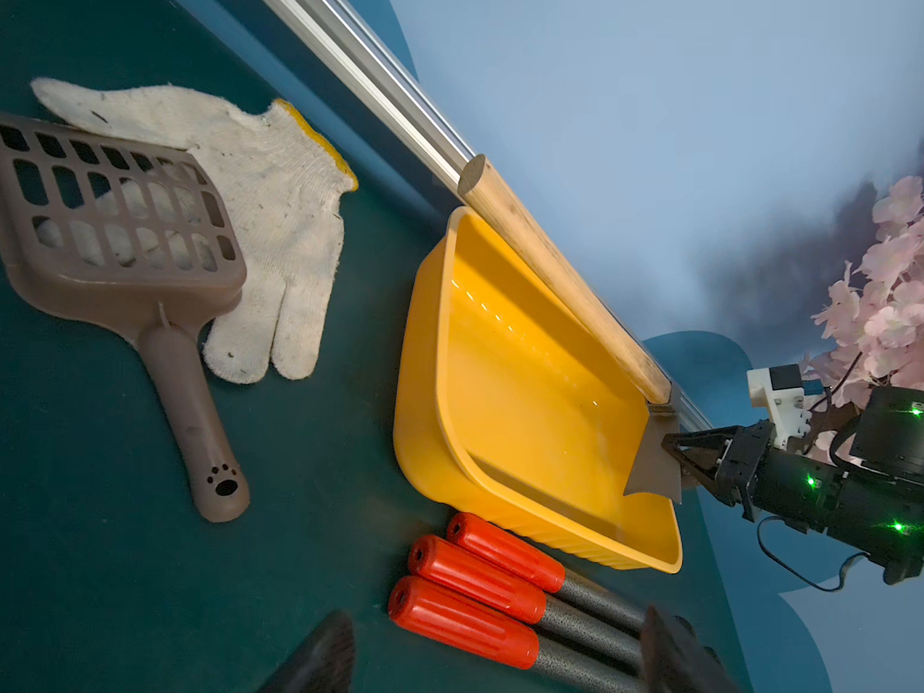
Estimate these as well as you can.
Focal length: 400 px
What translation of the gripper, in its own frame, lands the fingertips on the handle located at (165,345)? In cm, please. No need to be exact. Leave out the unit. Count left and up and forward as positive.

15, 2, 11

